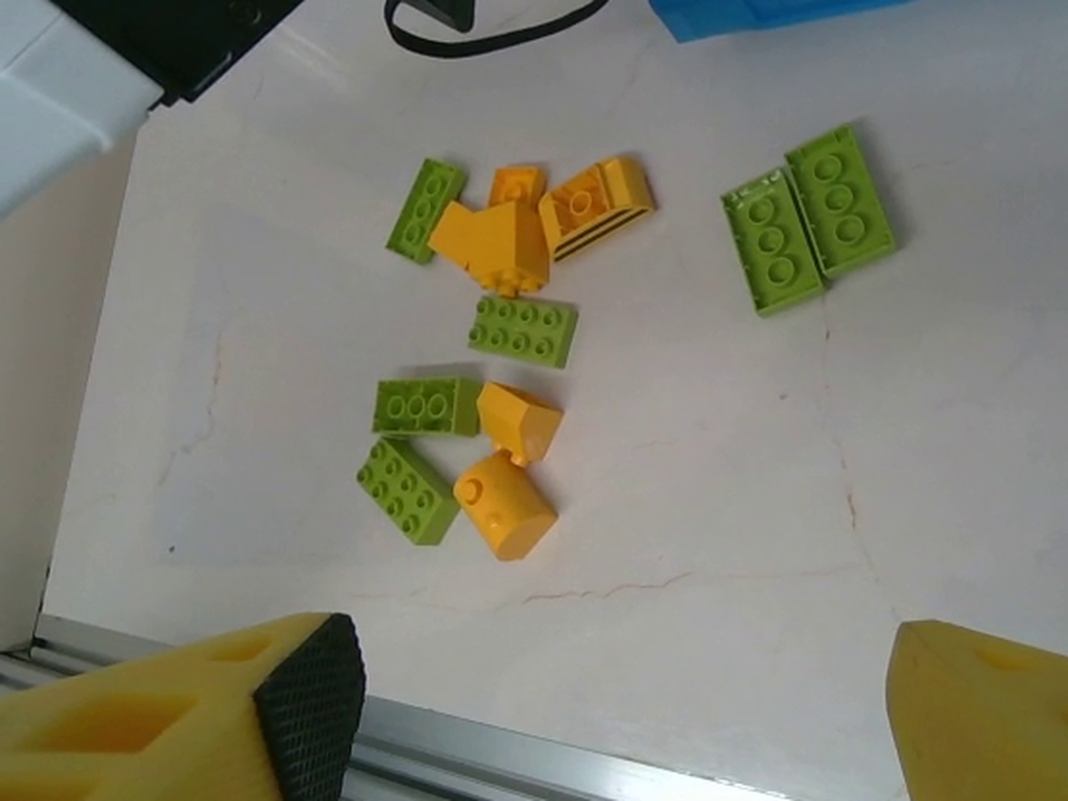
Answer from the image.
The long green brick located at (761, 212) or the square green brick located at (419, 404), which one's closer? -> The long green brick.
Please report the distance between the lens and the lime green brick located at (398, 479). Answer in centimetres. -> I'd say 42.3cm.
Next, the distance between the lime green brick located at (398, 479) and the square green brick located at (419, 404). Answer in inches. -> That's roughly 1.7in.
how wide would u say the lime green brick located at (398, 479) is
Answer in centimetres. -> Best guess: 3.5cm.
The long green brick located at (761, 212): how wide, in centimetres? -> Around 3.2cm across.
